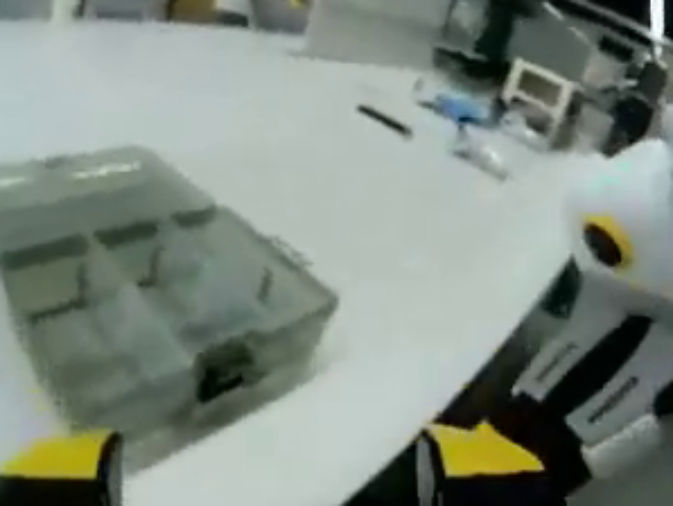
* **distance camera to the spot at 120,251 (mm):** 277
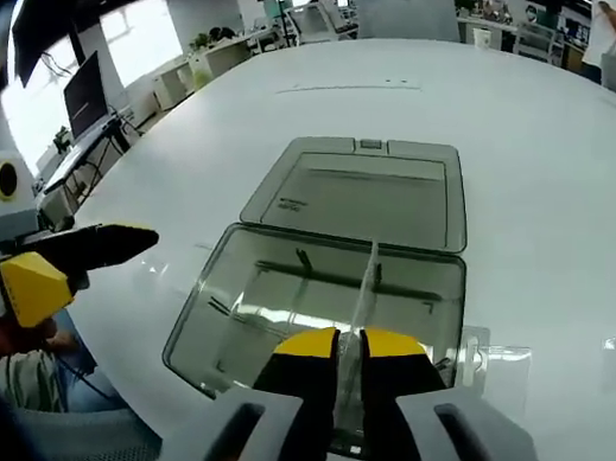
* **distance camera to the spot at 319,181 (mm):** 221
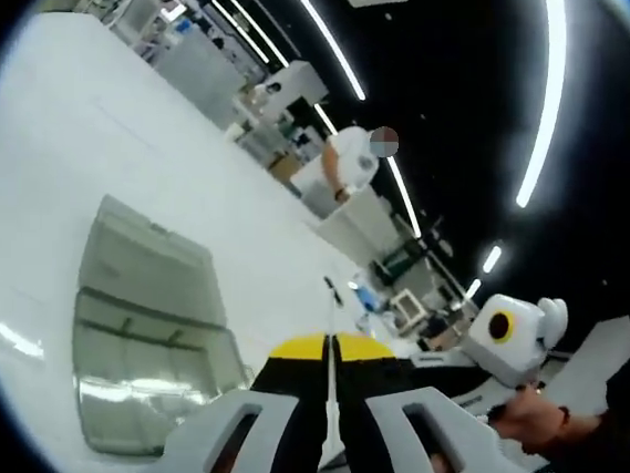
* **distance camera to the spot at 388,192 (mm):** 5105
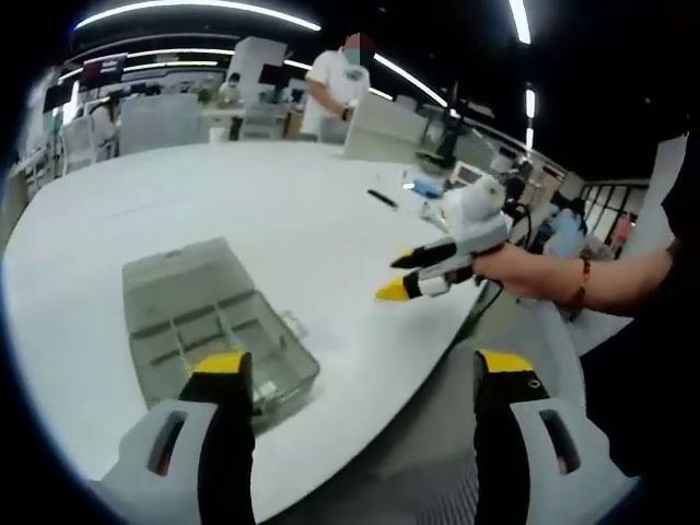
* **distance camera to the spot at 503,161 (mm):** 4173
